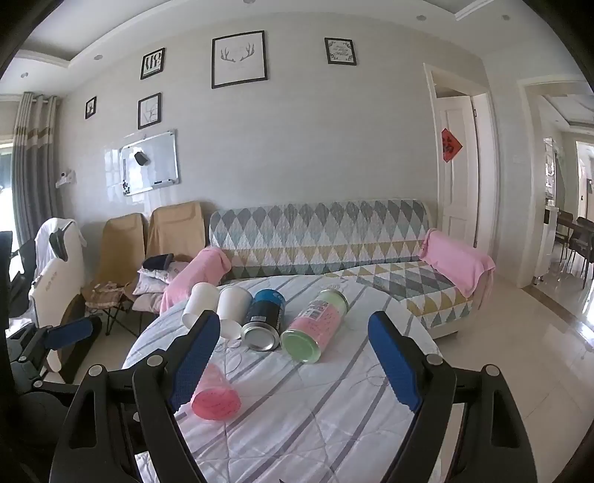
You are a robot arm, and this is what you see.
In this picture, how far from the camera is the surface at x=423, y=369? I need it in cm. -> 6.7 cm
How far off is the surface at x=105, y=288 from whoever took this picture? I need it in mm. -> 1330 mm
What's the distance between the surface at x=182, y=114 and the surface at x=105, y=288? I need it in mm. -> 1458 mm
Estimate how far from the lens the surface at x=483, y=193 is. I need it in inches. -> 70.1 in
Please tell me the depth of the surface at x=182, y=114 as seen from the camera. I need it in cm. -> 133.9 cm
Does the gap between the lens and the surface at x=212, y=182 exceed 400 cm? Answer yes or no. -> no
